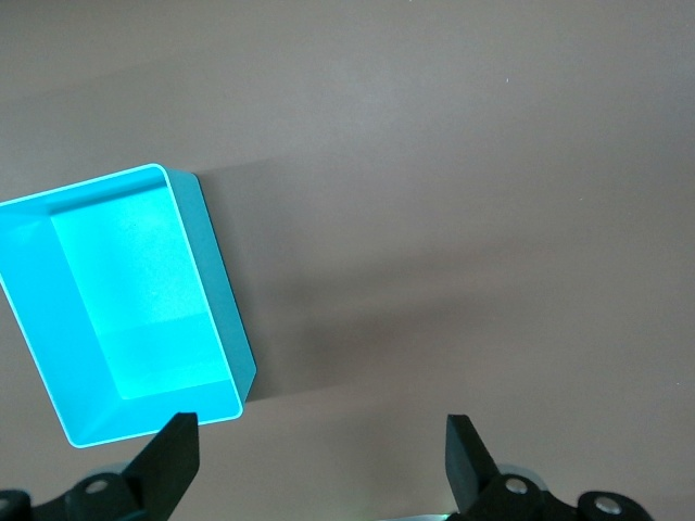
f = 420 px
the spot at 35,86 camera depth (cm): 55.1
estimated 3D distance, the spot at 117,191 to the spot at 566,97 (cm): 59.4
camera distance the spot at 392,401 minus the spot at 417,51 (cm): 10.4
